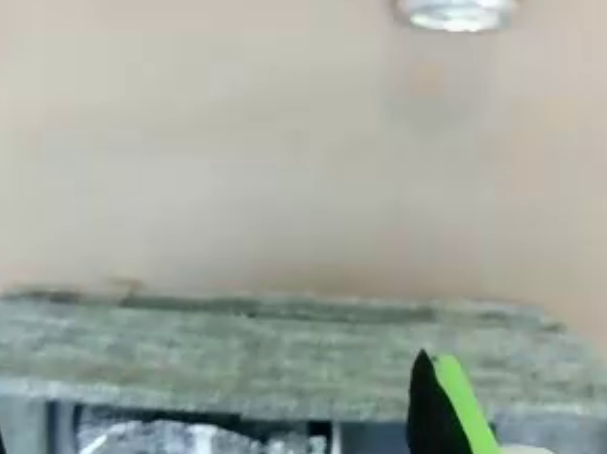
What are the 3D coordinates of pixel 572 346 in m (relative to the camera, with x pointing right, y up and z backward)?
(0.108, -0.047, -0.290)

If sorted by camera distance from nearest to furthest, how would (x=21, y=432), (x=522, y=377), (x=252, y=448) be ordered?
1. (x=522, y=377)
2. (x=252, y=448)
3. (x=21, y=432)

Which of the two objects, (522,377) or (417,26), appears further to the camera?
(417,26)

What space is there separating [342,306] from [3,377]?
155 millimetres

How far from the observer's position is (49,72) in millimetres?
323

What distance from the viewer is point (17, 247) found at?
330 mm

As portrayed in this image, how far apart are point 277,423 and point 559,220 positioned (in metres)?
0.156

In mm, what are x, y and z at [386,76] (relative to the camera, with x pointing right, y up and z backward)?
(37, 65, -328)

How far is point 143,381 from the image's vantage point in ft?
0.761

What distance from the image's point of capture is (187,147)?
328mm

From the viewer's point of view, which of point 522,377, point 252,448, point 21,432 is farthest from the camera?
point 21,432

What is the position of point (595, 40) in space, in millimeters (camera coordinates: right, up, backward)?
(138, 84, -330)

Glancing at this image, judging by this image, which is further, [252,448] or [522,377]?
[252,448]

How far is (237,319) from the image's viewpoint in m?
0.306

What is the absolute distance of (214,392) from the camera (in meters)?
0.229

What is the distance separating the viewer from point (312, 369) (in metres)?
0.255

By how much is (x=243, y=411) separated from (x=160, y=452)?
0.270 feet

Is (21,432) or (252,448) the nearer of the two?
(252,448)

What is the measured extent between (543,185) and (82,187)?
0.207 m

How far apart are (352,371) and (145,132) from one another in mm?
144

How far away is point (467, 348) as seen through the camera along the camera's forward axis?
0.927 feet

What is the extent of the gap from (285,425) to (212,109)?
5.42 inches

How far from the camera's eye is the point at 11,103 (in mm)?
324
